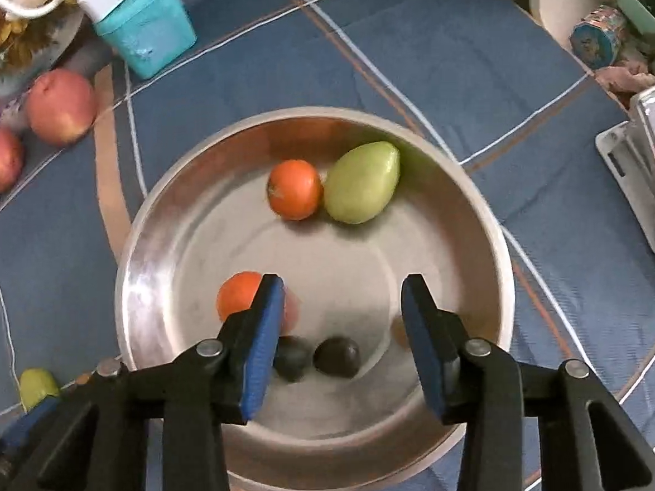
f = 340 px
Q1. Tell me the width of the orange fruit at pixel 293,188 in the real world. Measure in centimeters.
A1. 3.3 cm

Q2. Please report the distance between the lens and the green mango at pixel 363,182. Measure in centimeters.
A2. 19.0 cm

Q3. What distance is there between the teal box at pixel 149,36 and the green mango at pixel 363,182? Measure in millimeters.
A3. 237 mm

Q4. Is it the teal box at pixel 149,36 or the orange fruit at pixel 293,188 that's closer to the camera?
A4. the orange fruit

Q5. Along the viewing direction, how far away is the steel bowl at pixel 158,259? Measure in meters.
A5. 0.202 m

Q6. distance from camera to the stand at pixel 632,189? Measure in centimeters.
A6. 19.8 cm

